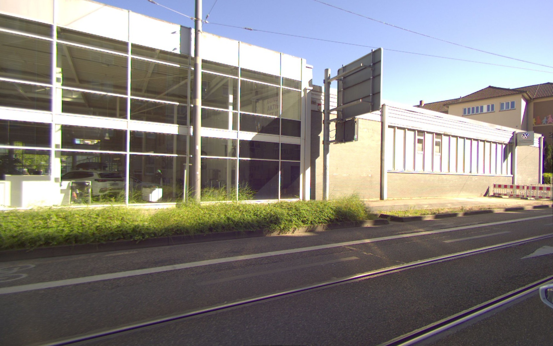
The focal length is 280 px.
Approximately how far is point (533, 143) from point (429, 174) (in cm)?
1835

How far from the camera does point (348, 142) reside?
1615cm

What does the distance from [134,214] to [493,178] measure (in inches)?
1129

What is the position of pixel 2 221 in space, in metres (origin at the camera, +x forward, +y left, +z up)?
(5.19, 5.05, -0.81)

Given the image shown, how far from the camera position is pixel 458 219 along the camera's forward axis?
33.1ft

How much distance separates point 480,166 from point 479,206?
42.2 feet

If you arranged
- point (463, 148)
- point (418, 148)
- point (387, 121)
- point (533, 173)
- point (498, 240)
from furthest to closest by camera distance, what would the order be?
point (533, 173), point (463, 148), point (418, 148), point (387, 121), point (498, 240)

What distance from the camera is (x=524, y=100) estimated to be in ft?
151

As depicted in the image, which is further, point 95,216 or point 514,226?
point 514,226

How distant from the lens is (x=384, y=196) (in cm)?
1762

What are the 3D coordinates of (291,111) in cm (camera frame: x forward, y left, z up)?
(1515, -70, 326)

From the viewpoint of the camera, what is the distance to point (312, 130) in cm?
1478

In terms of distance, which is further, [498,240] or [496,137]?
[496,137]

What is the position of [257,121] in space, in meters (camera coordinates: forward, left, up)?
(17.08, 1.25, 3.08)

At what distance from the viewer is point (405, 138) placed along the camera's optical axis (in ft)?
62.0

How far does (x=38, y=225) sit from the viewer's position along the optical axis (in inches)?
215

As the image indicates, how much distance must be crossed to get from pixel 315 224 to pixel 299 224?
583 mm

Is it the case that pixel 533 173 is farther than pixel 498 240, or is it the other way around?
pixel 533 173

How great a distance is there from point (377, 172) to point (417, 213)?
6.72m

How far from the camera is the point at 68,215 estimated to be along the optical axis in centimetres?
582

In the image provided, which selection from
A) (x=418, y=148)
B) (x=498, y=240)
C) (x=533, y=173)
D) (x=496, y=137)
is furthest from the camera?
(x=533, y=173)

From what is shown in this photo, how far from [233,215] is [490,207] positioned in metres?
13.1

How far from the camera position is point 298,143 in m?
14.3
